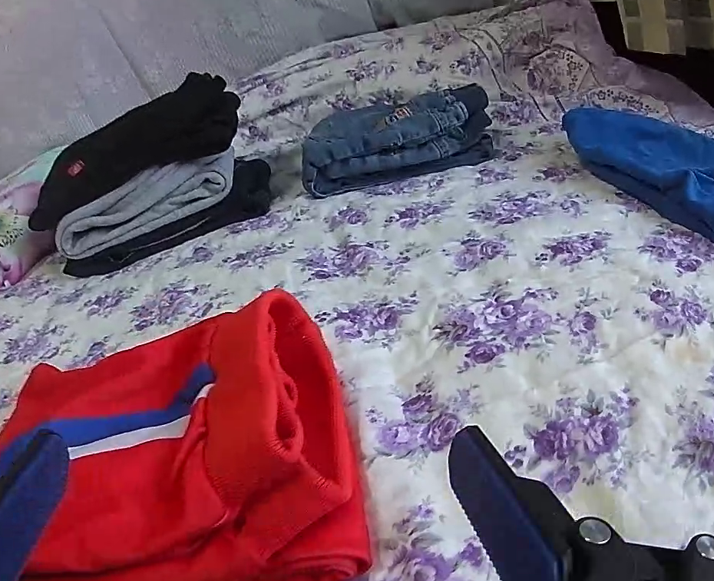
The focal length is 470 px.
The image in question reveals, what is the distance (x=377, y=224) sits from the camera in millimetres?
444

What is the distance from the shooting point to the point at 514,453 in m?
0.19

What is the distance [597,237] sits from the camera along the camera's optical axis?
12.77 inches

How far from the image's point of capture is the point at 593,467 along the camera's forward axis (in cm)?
17.1

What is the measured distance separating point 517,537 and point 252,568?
0.337ft

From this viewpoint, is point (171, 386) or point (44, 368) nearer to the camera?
point (171, 386)

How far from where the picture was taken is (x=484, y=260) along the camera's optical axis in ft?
1.11

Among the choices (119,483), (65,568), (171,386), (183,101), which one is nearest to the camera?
(65,568)

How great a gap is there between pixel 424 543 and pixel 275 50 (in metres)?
0.83

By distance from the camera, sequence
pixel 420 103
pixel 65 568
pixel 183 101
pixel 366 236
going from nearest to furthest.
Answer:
1. pixel 65 568
2. pixel 366 236
3. pixel 183 101
4. pixel 420 103

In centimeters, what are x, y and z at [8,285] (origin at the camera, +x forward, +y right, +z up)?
(52.7, -47.9, 0.9)

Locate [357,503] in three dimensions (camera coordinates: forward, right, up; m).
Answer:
(0.175, 0.003, -0.084)

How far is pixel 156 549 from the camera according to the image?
139 millimetres

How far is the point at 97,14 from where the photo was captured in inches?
28.16

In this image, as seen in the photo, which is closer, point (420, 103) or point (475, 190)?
point (475, 190)

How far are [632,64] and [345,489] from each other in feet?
2.43

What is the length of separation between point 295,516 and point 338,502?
1.6cm

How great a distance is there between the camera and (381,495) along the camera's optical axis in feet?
0.62

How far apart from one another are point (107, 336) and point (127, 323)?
2.3 cm

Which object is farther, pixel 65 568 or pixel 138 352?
pixel 138 352

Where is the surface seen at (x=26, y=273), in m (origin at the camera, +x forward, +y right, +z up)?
(0.557, -0.468, 0.027)

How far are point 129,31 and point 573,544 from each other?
0.99m

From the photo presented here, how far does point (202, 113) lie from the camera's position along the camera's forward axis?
0.50 metres
